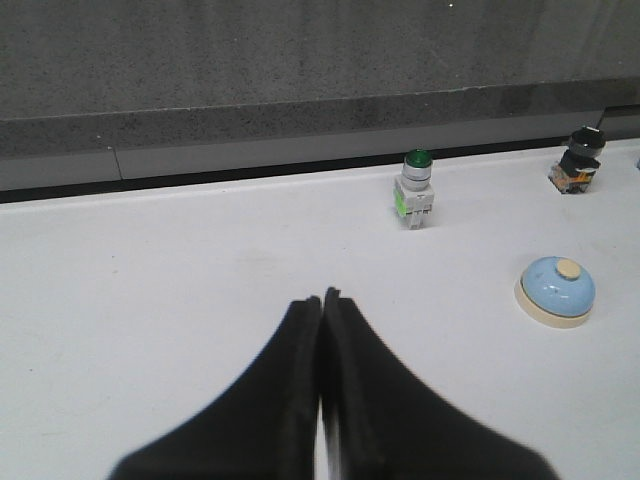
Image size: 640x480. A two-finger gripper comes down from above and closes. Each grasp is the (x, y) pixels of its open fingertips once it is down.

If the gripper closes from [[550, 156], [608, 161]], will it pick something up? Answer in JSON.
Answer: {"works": true}

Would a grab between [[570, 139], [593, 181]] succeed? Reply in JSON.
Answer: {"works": true}

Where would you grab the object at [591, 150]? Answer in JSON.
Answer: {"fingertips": [[552, 149], [610, 169]]}

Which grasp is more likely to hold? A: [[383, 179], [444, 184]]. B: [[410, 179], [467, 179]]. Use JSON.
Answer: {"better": "A", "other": "finger_hits_object"}

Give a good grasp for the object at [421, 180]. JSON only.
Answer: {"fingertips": [[390, 176], [438, 186]]}

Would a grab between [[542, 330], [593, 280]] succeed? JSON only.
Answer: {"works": true}

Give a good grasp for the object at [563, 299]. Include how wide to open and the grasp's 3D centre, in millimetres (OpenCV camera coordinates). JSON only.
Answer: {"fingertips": [[515, 308], [601, 292]], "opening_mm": 85, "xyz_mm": [207, 71, 427]}

